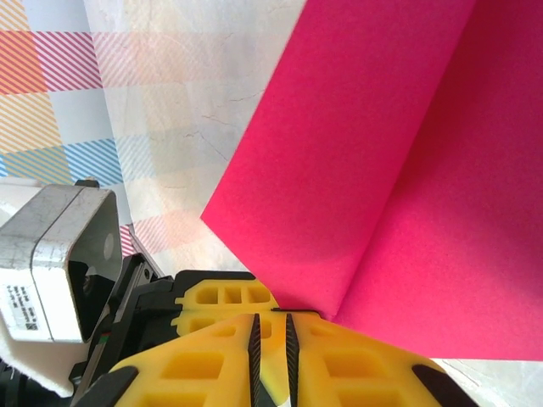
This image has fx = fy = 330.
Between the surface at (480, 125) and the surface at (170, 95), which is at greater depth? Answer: surface at (170, 95)
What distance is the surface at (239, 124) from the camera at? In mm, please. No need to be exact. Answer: 199
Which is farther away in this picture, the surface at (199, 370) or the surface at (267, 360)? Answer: surface at (267, 360)
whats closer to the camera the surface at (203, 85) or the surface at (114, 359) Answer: surface at (114, 359)
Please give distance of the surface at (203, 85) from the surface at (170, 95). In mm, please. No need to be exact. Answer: 70
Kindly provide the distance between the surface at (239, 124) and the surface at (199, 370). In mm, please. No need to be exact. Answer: 153
